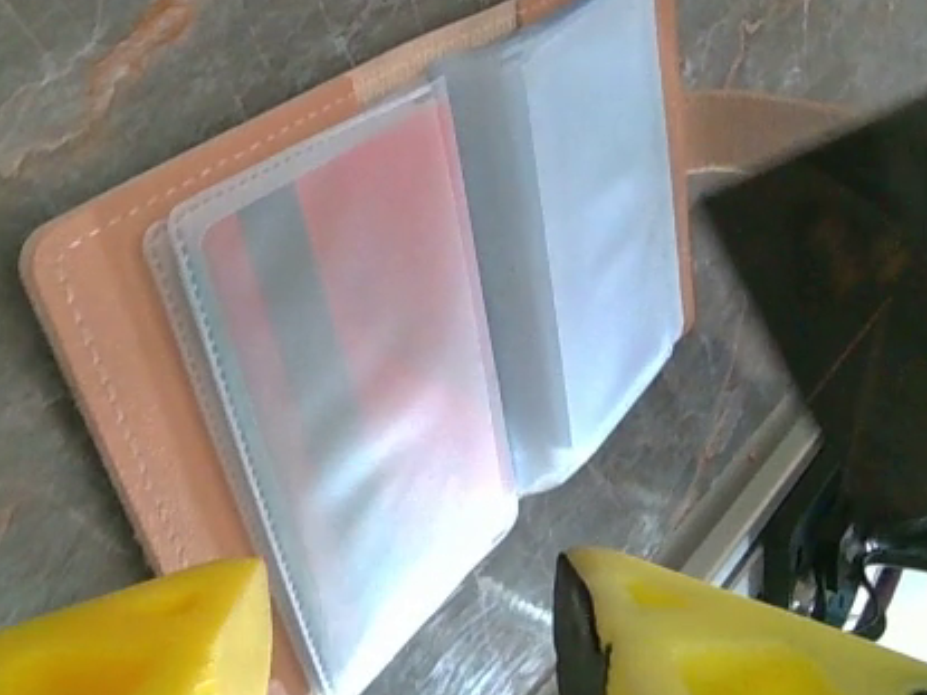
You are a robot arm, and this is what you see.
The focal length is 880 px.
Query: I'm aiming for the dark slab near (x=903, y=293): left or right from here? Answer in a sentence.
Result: Compared with the jaws, the dark slab near (x=903, y=293) is off to the right.
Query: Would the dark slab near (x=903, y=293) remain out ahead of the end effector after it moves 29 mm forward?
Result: yes
